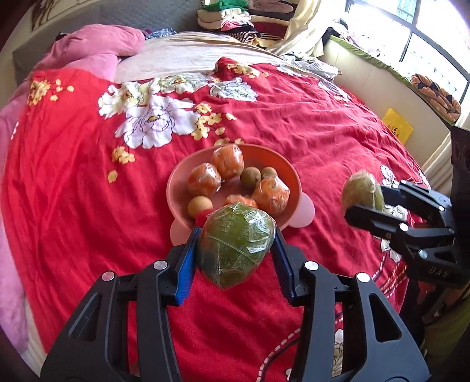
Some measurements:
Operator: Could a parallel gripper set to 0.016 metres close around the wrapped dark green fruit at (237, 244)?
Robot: no
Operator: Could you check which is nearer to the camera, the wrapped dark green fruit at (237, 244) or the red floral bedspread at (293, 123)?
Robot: the wrapped dark green fruit
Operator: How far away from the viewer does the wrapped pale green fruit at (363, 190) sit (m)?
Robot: 0.116 metres
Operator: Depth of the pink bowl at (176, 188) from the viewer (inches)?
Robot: 7.9 inches
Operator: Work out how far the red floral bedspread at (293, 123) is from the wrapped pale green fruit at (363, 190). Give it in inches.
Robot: 8.8 inches
